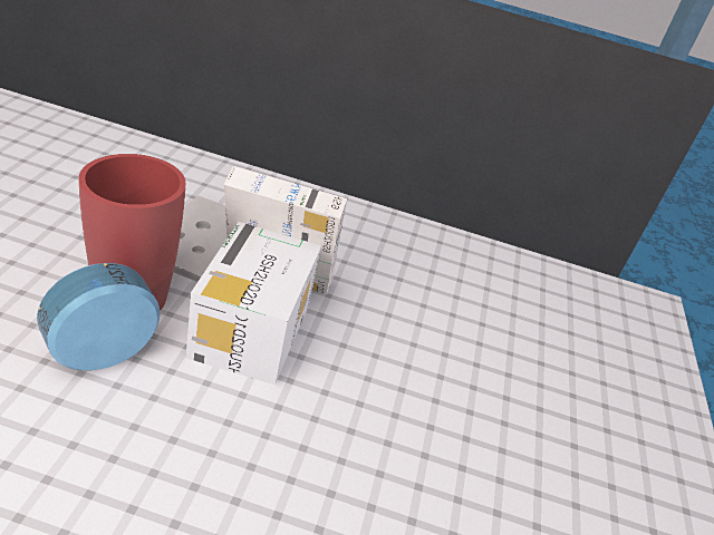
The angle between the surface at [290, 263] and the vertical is 90 deg.
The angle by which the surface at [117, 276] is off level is 17 deg.
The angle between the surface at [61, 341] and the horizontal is 90 deg.
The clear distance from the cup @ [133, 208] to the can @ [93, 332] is 0.5 cm.
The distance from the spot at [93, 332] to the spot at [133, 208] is 9.7 cm.
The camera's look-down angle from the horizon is 36 deg.
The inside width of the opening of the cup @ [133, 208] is 7.1 cm.
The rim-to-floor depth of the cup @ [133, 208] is 12.1 cm.
